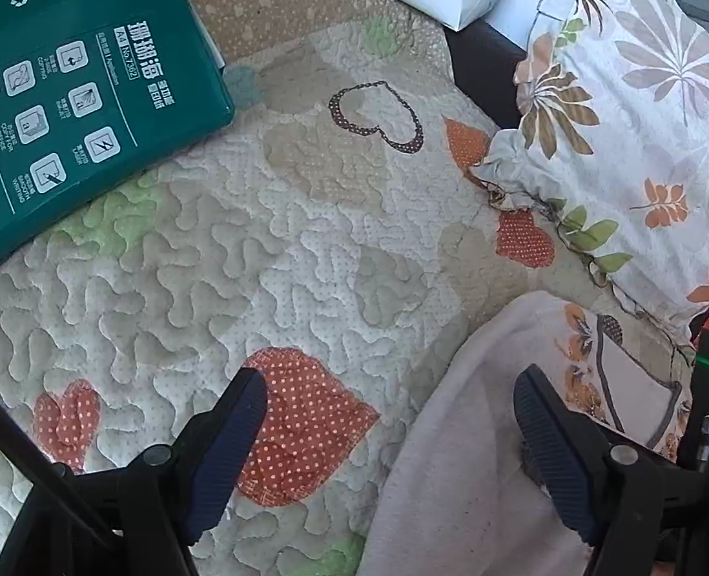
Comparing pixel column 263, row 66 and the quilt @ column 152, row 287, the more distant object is pixel column 263, row 66.
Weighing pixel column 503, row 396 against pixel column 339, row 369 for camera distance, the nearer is pixel column 339, row 369.
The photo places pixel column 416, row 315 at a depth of 11.4 inches.
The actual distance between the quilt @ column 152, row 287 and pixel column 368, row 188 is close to 7.6 inches.
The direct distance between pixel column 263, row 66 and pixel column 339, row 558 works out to 15.9 inches.
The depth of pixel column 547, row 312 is 14.0 inches.
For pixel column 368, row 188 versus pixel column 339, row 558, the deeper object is pixel column 368, row 188.
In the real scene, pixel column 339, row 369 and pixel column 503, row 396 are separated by 5.5 inches, point to point.
